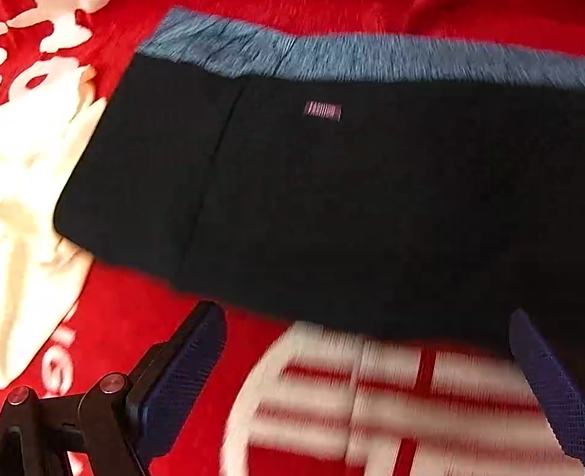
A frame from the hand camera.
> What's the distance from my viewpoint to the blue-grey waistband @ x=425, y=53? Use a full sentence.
From the viewpoint of this photo, the blue-grey waistband @ x=425, y=53 is 209 millimeters away.
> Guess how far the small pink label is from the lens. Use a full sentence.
Along the camera's viewing axis, the small pink label is 218 millimeters out.
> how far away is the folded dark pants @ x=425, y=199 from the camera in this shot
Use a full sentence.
The camera is separated from the folded dark pants @ x=425, y=199 by 202 millimeters.
